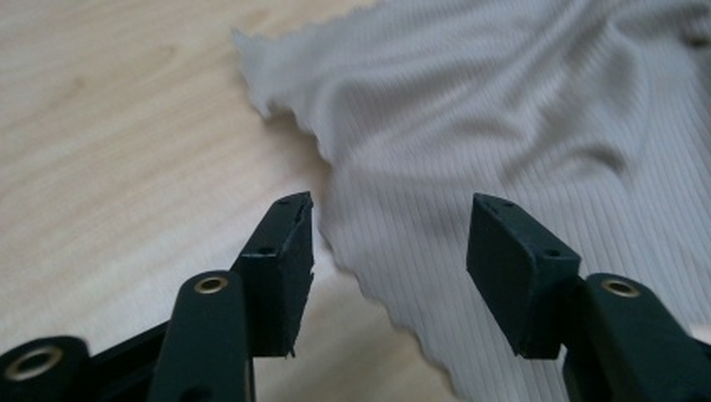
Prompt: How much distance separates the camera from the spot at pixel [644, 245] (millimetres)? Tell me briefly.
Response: Depth: 128 millimetres.

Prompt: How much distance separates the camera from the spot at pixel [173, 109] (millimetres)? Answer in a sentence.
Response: Its depth is about 158 millimetres.

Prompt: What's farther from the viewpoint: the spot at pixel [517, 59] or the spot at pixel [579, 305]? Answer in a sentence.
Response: That's the spot at pixel [517, 59].

